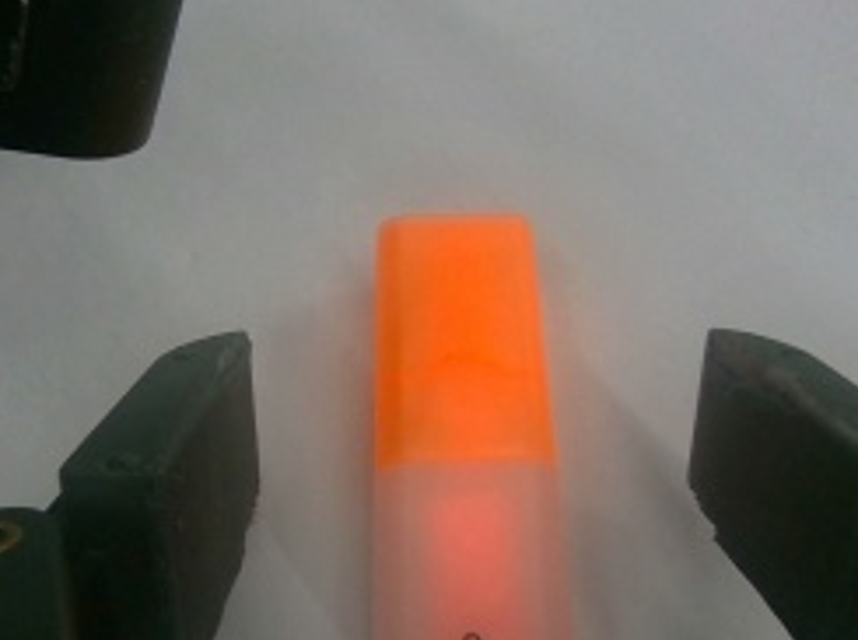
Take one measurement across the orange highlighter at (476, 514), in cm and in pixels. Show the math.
True span ≈ 2.4 cm
Endpoints: (372, 514), (558, 514)
Apparent span = 558 - 372 = 186 px
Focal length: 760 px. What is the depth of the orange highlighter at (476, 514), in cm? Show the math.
Distance from the camera = focal length × true span / apparent span = 760 × 2.4 / 186 = 9.8 cm
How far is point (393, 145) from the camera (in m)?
0.142
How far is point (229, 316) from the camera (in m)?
0.126
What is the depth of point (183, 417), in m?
0.074
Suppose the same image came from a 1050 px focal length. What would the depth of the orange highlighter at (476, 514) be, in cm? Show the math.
Distance from the camera = focal length × true span / apparent span = 1050 × 2.4 / 186 = 13.5 cm
